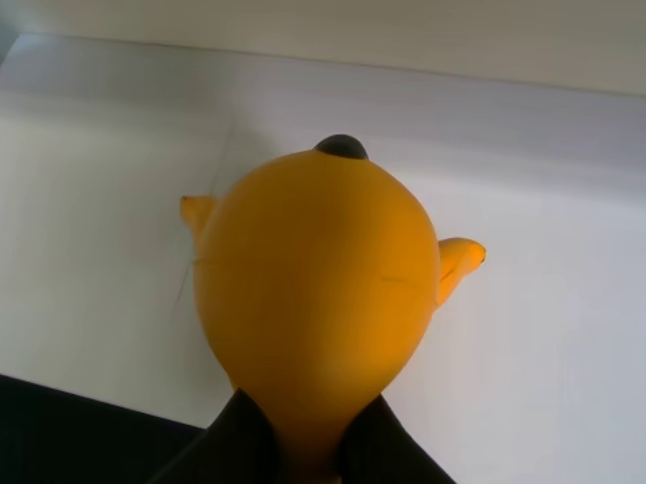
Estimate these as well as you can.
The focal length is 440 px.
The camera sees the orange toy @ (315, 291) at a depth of 6.8 cm.
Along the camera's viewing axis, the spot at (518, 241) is 20.1 cm out.
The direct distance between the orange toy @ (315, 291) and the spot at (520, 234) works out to 16.1 cm.
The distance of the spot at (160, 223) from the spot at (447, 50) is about 16.6 cm.
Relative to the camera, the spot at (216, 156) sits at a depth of 22.2 cm.
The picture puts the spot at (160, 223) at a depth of 20.8 cm.
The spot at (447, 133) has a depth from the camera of 22.3 cm.
